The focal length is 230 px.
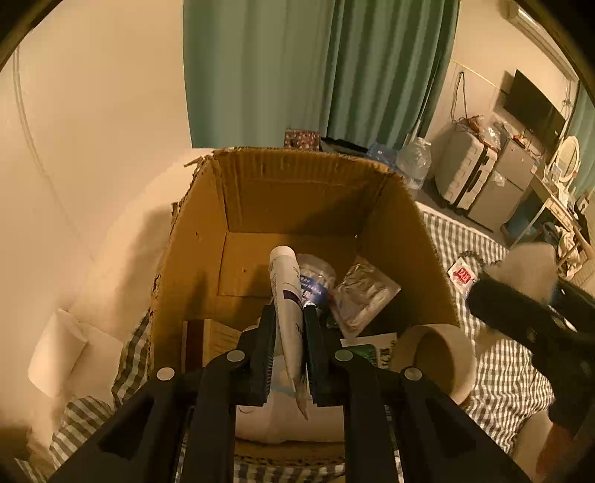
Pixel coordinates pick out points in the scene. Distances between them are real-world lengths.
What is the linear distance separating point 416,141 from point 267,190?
138.2 centimetres

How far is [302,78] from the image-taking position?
41.72 inches

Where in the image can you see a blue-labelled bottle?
(316, 279)

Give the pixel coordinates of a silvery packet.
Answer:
(360, 293)

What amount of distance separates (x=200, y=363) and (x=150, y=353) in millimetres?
43

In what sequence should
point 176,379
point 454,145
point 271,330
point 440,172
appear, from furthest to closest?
point 440,172 > point 454,145 > point 271,330 > point 176,379

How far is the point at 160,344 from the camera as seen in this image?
116mm

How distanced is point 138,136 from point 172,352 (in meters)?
0.35

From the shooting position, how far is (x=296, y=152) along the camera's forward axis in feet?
0.71

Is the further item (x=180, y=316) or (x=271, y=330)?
(x=180, y=316)

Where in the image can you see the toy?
(527, 263)

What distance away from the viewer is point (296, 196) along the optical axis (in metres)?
0.27

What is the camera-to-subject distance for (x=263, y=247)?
1.027 feet

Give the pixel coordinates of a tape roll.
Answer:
[435, 356]

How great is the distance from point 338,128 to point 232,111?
1407mm

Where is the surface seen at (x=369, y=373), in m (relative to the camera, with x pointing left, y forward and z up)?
(-0.027, 0.065, -0.040)

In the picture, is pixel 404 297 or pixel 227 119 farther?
pixel 227 119

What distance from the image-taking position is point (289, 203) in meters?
0.28

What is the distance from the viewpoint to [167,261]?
0.14 meters

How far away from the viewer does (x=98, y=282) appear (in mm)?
256

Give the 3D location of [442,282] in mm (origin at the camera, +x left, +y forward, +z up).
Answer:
(-125, 154, -24)

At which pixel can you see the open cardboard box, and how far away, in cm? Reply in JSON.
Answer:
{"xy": [200, 237], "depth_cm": 20.6}

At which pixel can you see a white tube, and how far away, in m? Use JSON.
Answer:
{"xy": [284, 282], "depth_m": 0.122}
